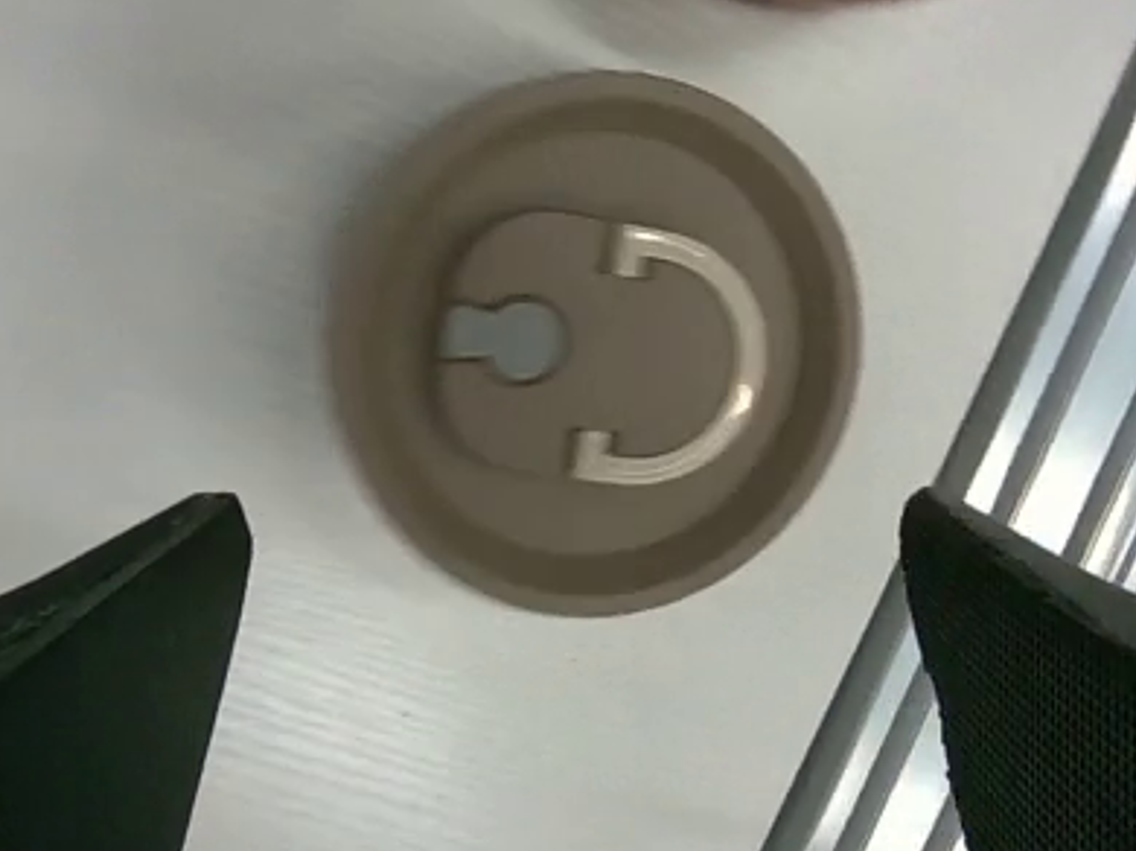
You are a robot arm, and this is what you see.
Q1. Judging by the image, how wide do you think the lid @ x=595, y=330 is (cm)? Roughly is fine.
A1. 11cm

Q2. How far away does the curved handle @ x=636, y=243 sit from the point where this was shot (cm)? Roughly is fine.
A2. 24cm

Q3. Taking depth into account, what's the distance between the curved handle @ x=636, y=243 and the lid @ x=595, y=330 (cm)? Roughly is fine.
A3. 2cm

